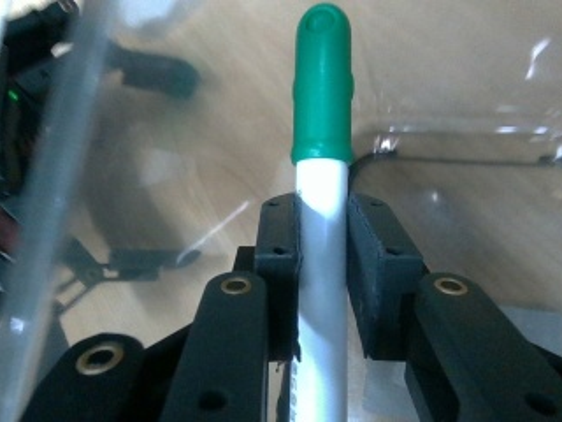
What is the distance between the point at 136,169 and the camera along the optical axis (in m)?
0.23

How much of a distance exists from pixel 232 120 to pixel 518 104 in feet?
0.45

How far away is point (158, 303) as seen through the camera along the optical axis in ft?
0.67

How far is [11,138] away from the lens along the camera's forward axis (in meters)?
0.15

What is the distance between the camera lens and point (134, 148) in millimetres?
229

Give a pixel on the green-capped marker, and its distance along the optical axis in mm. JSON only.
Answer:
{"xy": [322, 211], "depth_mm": 93}

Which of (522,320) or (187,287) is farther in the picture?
(187,287)

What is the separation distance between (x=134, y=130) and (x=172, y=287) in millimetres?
98

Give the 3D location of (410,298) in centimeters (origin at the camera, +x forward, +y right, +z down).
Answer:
(7.1, 2.4, 1.6)

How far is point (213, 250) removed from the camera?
200 mm

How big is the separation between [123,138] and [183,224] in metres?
0.07

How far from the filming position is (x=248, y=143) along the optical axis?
205mm

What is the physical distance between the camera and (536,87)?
0.536ft

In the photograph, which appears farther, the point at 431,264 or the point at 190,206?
the point at 190,206

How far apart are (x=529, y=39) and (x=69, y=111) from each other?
0.21 meters

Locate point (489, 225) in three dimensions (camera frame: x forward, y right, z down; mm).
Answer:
(160, 88, 6)

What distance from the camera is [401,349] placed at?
74 mm

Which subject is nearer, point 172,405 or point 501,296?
point 172,405
